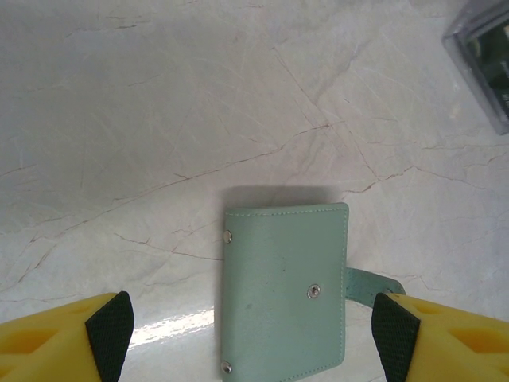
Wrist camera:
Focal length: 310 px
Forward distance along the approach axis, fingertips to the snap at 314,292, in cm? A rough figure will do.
Around 7 centimetres forward.
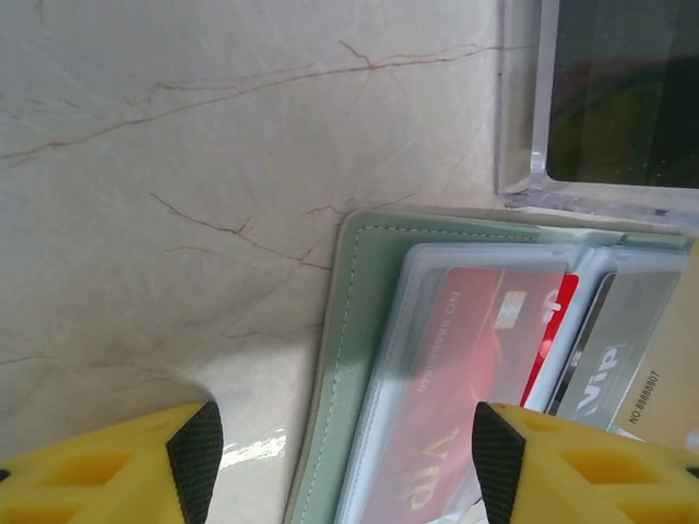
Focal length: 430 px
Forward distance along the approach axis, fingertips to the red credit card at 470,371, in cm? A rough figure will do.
Around 2 centimetres forward.
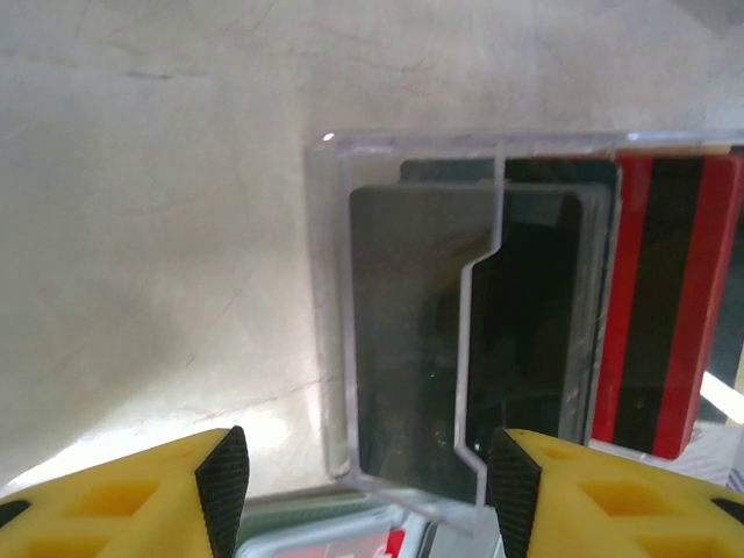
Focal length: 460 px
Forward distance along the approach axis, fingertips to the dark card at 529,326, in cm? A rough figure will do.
Around 2 centimetres forward.
